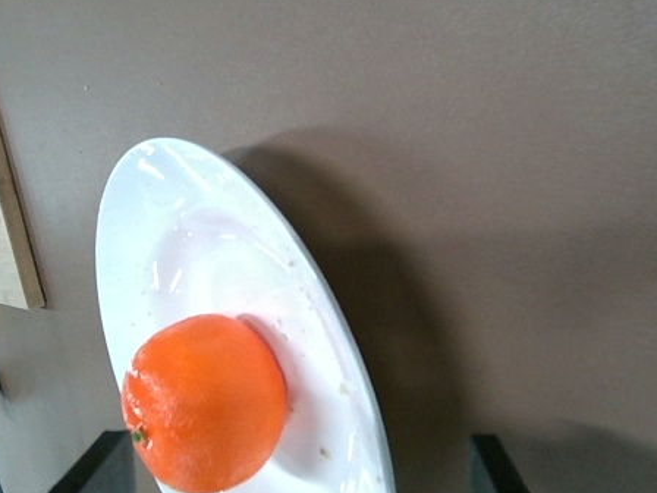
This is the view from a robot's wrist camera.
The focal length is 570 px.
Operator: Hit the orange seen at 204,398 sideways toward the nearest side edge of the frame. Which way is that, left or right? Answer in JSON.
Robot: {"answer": "left"}
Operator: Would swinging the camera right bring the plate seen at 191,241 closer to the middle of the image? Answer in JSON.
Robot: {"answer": "no"}
